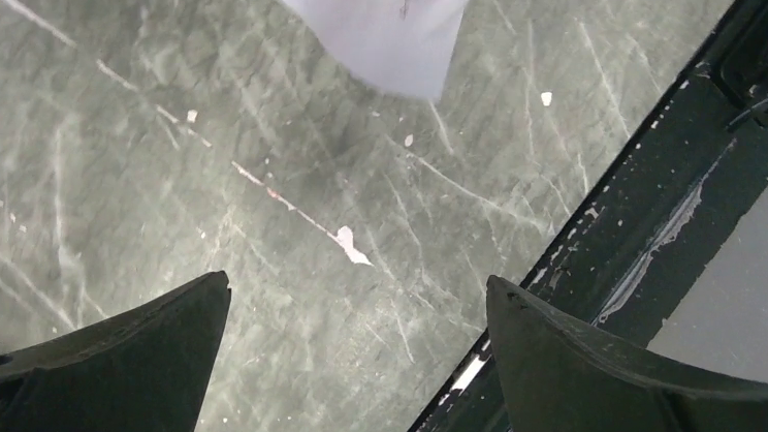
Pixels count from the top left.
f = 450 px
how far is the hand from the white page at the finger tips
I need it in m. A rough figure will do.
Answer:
0.21m
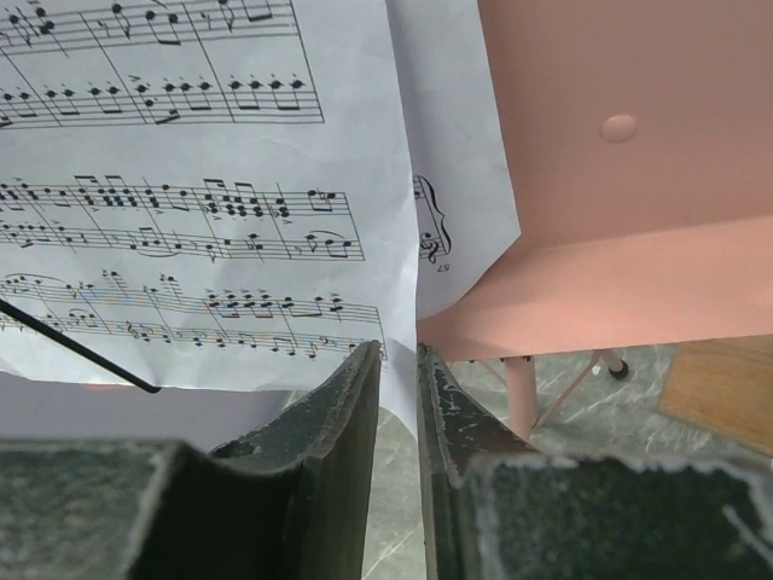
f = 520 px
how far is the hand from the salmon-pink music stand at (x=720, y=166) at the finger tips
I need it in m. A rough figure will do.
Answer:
0.10m
